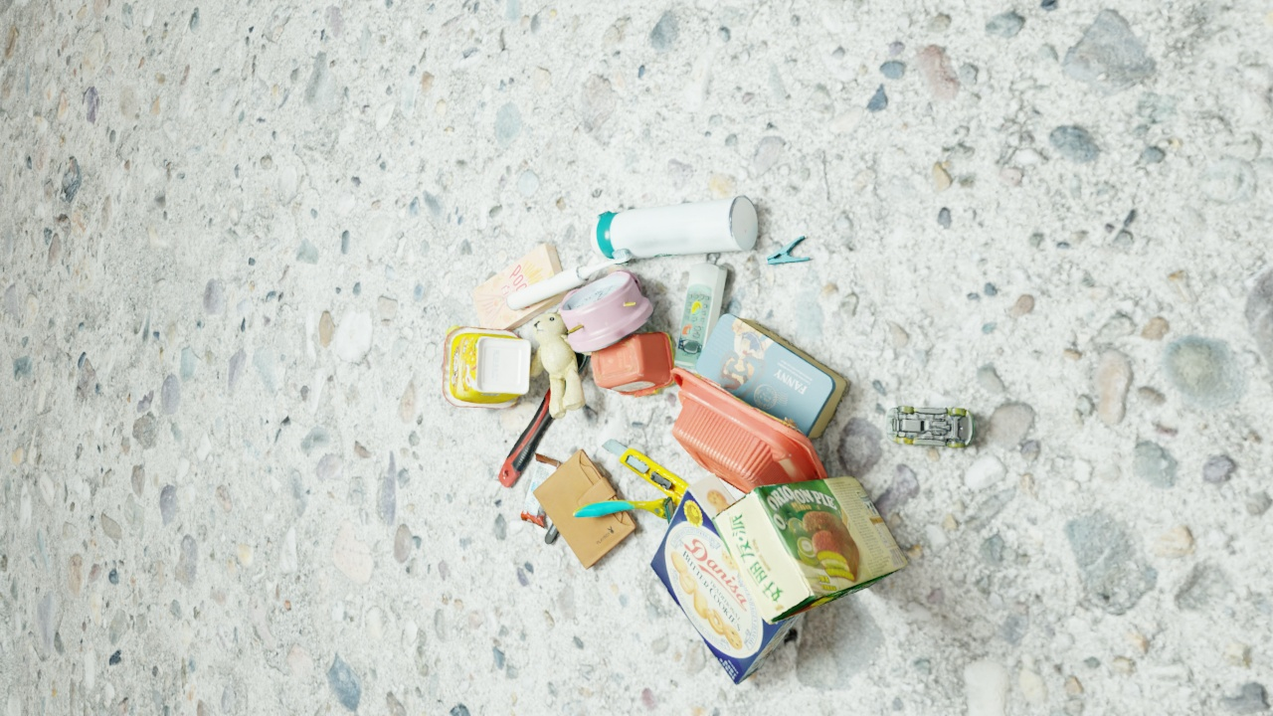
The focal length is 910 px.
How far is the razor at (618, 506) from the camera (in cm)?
116.8
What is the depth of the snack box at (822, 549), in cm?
92.5
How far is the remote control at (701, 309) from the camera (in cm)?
114.7
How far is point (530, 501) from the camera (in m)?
1.272
